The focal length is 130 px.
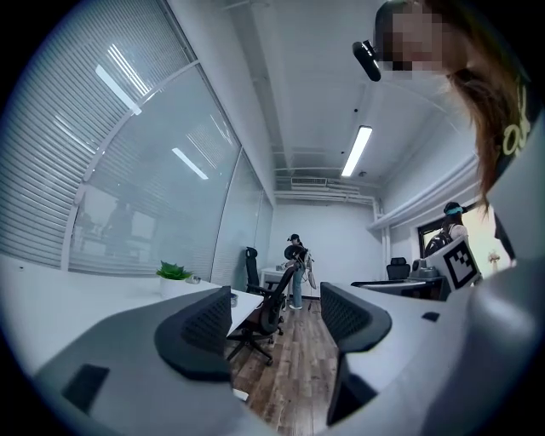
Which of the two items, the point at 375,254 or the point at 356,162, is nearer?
the point at 356,162

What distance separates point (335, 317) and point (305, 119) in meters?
2.74

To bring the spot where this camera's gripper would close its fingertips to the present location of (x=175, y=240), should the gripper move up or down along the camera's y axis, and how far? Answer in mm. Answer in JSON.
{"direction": "down", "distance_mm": 91}

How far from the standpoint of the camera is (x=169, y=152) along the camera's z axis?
0.62 meters

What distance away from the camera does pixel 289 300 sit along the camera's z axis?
8.962 ft

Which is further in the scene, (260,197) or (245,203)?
(260,197)

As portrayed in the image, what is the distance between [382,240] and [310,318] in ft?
8.65

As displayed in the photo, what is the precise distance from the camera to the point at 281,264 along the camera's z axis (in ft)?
10.43

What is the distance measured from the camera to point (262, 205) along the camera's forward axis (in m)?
2.67

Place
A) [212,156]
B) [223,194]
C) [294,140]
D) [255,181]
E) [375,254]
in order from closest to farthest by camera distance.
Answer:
[212,156] → [223,194] → [255,181] → [294,140] → [375,254]

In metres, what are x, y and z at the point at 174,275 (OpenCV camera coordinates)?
(-0.393, 0.221, 0.404)

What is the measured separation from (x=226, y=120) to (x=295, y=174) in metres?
2.63

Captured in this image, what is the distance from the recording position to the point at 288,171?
11.314ft

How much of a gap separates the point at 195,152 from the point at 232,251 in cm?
115.6

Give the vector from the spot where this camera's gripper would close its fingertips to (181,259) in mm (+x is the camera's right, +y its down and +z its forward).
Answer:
(-673, 236, 673)

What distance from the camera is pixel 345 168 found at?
88.57 inches

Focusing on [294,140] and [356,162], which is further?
[294,140]

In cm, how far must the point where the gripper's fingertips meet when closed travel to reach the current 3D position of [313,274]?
332.5

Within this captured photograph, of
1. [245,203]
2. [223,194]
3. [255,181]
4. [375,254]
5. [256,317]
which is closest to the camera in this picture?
[256,317]

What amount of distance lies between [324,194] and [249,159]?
7.245ft

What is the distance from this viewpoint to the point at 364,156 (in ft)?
7.76

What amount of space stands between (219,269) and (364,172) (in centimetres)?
322.3

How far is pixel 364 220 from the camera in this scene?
323.0 centimetres

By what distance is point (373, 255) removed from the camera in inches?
113.43

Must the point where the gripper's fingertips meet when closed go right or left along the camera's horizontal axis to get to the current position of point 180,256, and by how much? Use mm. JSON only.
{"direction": "left", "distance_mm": 673}

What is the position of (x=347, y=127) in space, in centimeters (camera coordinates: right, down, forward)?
(137.1, -174.2, 192.6)

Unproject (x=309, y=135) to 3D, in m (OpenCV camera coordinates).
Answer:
(0.718, -1.710, 2.305)
